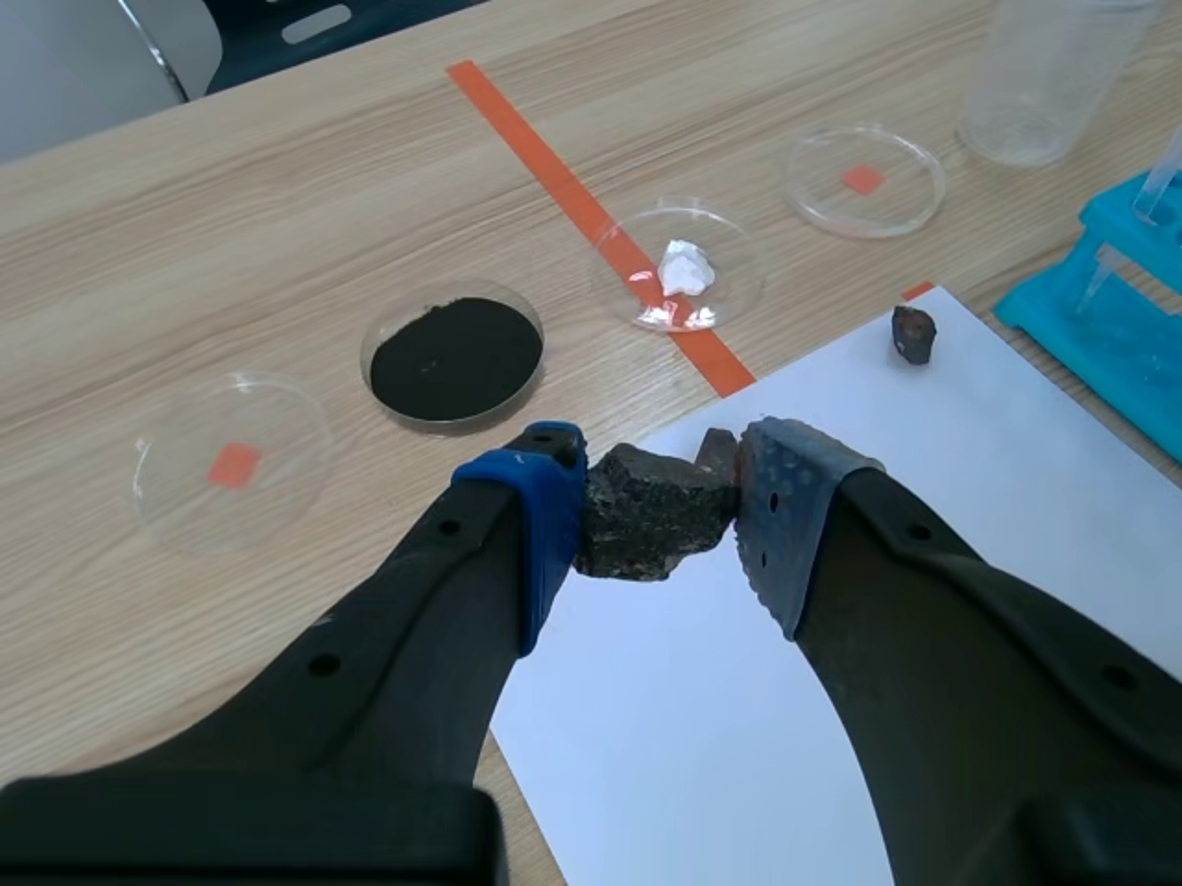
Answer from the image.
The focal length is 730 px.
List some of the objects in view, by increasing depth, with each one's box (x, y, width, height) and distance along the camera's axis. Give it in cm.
- white paper sheet: [493, 290, 689, 596]; 26.2 cm
- clear petri dish: [133, 373, 199, 181]; 33.1 cm
- blue test tube rack: [995, 174, 187, 286]; 33.2 cm
- small brown rock: [892, 306, 44, 59]; 33.4 cm
- black powder: [369, 297, 174, 124]; 35.5 cm
- clear petri dish: [360, 279, 185, 157]; 35.6 cm
- clear petri dish: [591, 198, 174, 134]; 36.7 cm
- clear plastic cup: [959, 0, 205, 166]; 37.4 cm
- clear petri dish: [785, 124, 161, 114]; 41.9 cm

